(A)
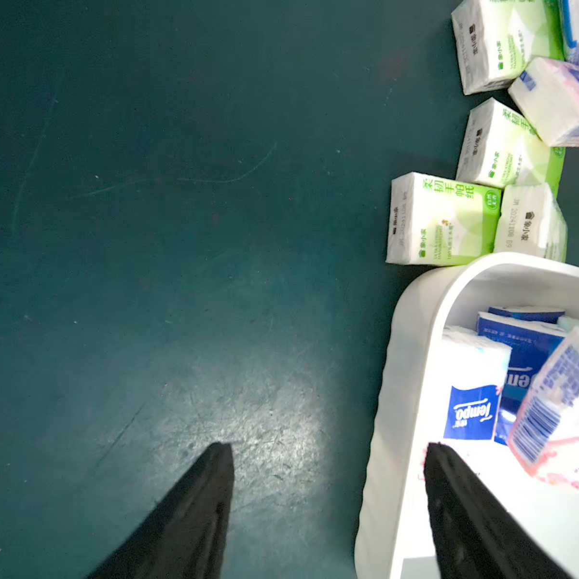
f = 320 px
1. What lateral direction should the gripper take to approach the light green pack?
Right.
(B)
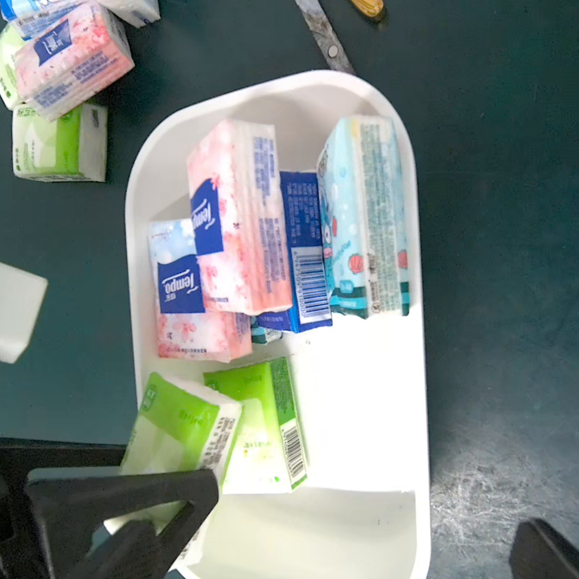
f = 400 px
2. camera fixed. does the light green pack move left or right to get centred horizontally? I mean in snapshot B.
Right.
